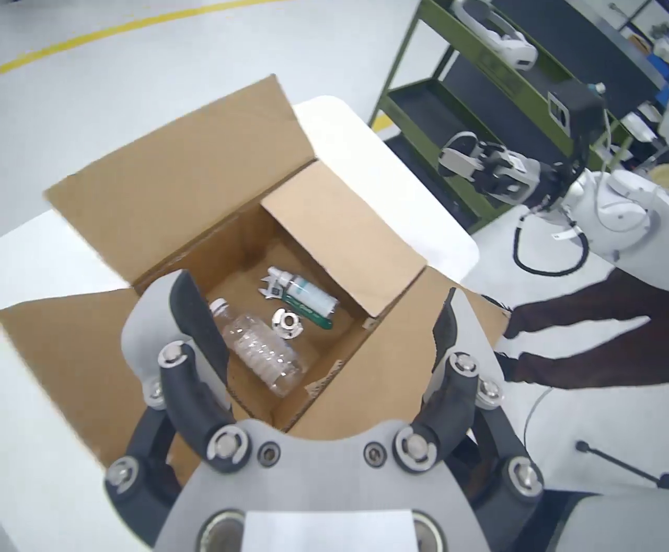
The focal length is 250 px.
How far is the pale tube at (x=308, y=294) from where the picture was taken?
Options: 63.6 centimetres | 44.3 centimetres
44.3 centimetres

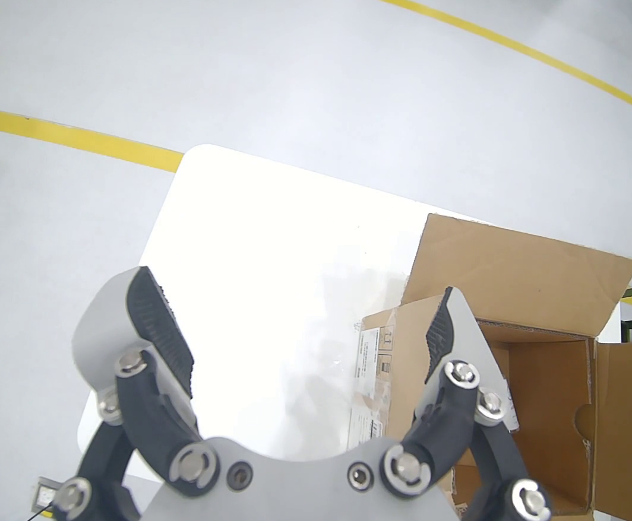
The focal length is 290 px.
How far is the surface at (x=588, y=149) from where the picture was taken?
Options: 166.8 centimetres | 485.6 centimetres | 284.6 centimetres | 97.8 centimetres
166.8 centimetres

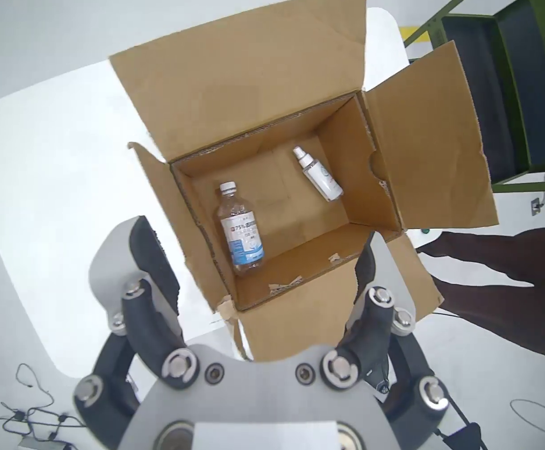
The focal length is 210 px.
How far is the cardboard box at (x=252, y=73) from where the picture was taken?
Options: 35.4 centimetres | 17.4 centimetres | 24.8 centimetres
24.8 centimetres

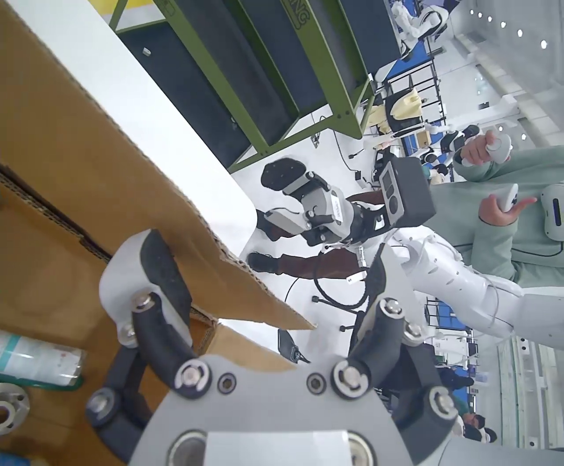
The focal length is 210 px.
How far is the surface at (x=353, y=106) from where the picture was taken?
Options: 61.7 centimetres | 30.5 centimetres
61.7 centimetres

